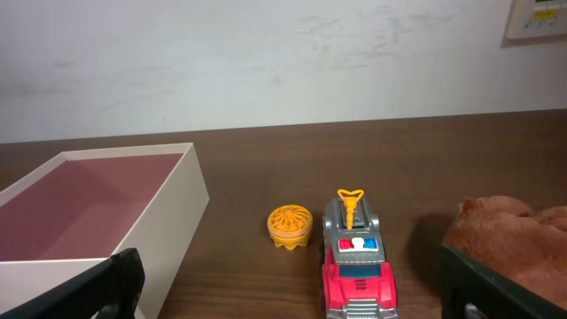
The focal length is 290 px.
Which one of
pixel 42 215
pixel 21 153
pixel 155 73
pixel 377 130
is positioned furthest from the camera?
pixel 21 153

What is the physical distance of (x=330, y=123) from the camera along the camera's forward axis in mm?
616

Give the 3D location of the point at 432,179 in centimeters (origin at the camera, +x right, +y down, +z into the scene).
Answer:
(21.5, 3.0, 40.5)

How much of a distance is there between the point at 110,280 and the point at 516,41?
2.295ft

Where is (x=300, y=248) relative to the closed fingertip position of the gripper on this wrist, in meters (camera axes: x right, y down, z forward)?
(0.022, 0.066, 0.226)

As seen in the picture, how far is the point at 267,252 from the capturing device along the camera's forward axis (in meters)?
0.320

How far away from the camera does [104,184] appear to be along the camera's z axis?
1.379 feet

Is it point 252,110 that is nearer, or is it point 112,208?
point 112,208

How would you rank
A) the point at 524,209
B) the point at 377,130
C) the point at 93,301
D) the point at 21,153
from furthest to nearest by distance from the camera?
the point at 21,153
the point at 377,130
the point at 524,209
the point at 93,301

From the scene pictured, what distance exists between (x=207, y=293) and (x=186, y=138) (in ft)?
1.349

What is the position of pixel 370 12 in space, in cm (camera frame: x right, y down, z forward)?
(16.4, -26.5, 52.1)

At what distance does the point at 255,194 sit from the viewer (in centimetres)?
42.0

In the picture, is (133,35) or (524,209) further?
(133,35)

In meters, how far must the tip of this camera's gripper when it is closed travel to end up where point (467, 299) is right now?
0.054

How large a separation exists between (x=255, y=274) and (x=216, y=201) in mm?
148

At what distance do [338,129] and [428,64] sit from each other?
0.212m

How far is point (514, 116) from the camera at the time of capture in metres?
0.555

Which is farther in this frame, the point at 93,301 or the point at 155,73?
the point at 155,73

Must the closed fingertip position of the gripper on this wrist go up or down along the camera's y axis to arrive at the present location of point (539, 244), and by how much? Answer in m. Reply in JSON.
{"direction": "down", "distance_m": 0.026}

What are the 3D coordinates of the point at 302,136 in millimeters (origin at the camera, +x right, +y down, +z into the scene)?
(43, -43, 573)

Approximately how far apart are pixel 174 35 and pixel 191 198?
37.2cm

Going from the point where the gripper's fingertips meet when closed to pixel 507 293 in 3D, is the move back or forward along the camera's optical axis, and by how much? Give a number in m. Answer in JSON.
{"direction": "back", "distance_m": 0.030}

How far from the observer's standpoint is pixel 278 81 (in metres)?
0.595

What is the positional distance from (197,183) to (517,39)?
0.616 metres

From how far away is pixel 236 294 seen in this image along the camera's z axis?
0.279 metres

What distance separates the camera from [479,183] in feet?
1.265

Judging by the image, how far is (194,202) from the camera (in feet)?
1.204
